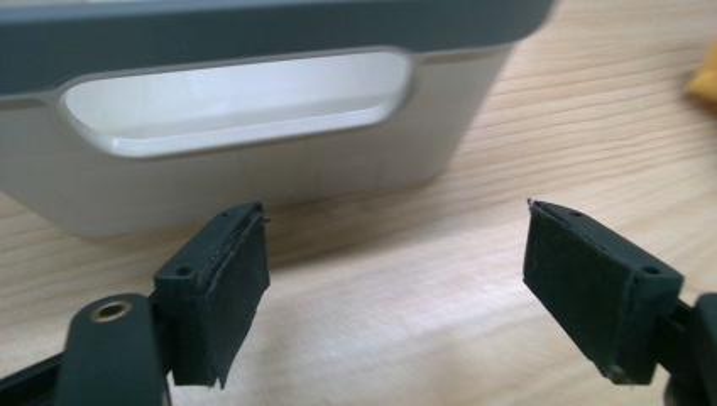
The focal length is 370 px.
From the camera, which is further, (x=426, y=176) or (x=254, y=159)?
(x=426, y=176)

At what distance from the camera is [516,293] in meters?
0.142

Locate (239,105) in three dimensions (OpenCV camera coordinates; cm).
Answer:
(-6.2, -5.0, 18.9)

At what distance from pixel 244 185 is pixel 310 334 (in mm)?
58

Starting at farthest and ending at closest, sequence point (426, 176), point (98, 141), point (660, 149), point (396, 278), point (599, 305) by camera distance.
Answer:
point (660, 149) > point (426, 176) > point (396, 278) > point (98, 141) > point (599, 305)

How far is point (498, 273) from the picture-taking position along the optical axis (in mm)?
146

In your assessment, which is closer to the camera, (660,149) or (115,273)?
(115,273)

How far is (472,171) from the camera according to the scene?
175mm

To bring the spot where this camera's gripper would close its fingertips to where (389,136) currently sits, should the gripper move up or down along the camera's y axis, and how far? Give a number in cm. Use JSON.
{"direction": "up", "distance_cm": 3.1}

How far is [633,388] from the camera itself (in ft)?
0.379

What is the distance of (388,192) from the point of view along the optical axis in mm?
164

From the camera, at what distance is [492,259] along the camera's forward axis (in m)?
0.150

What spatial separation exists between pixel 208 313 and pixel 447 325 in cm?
9.3

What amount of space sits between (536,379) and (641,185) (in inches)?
4.58

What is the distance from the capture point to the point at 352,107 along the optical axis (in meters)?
0.195

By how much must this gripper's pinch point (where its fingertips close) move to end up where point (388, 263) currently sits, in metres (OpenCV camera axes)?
(0.002, 0.016, 0.032)

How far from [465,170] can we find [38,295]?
0.584 feet

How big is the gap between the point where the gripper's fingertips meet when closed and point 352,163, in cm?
3.5

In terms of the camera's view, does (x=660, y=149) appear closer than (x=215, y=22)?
No

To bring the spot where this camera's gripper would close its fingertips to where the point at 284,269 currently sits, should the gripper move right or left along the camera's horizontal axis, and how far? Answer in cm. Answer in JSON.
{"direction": "left", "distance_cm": 3.8}

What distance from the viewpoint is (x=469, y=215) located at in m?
0.161

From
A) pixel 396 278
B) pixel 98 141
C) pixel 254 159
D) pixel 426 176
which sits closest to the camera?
pixel 98 141

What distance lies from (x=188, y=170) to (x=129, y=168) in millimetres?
16

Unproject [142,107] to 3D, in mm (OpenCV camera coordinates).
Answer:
(-109, -48, 184)

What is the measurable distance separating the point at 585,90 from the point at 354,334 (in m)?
0.197

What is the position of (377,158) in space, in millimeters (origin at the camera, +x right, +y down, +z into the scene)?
(7, -17, 139)

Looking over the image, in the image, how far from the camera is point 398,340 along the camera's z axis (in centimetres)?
12.9
